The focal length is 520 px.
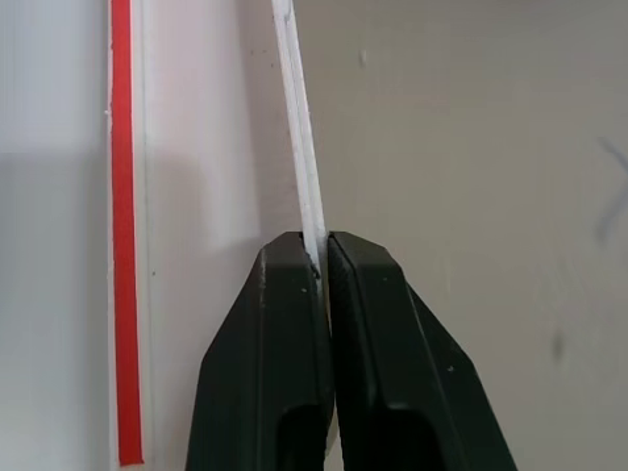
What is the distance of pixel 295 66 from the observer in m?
0.109

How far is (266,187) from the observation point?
11.9cm

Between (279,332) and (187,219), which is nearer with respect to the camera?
(279,332)

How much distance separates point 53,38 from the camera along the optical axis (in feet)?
0.425

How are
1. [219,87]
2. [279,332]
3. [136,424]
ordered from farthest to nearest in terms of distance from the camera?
[219,87]
[136,424]
[279,332]

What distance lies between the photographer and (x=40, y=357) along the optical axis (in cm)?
10.5

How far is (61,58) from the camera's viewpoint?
5.04 inches

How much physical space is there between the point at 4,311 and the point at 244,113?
0.070m

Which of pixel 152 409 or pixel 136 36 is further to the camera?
pixel 136 36

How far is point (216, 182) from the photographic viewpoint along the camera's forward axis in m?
0.120

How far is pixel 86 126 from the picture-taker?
12.2cm

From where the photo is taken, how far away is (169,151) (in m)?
0.121

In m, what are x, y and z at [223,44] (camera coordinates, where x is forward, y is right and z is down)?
(0.133, -0.024, -0.050)

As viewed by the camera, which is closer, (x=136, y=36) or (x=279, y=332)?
(x=279, y=332)

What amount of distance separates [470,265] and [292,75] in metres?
0.055

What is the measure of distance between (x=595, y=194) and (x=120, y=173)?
11.0 cm

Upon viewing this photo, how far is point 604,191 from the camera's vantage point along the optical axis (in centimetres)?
12.1

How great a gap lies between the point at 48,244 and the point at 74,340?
2.3 centimetres

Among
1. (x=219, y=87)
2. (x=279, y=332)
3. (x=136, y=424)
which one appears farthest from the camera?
(x=219, y=87)

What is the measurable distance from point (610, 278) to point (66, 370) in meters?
0.116

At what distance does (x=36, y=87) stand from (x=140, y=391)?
0.080 meters

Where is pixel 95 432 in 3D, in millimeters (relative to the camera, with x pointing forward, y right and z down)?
(100, -43, 39)

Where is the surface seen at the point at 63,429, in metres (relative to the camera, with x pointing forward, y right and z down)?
(0.101, -0.050, 0.039)
